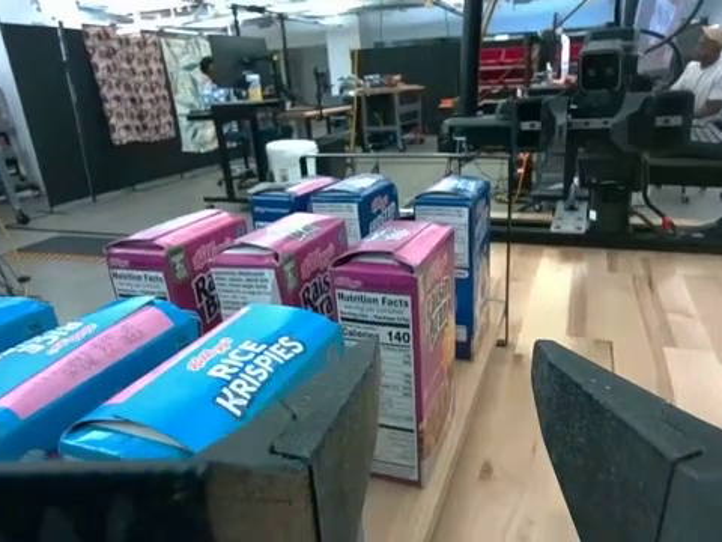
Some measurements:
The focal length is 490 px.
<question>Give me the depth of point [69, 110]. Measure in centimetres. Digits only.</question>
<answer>516.0</answer>
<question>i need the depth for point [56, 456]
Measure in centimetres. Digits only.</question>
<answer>13.5</answer>
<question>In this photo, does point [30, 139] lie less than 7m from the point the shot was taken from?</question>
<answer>yes</answer>
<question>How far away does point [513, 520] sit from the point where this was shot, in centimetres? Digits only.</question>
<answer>27.4</answer>
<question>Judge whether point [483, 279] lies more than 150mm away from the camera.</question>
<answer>yes</answer>
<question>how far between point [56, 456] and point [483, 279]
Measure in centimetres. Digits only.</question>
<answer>29.1</answer>
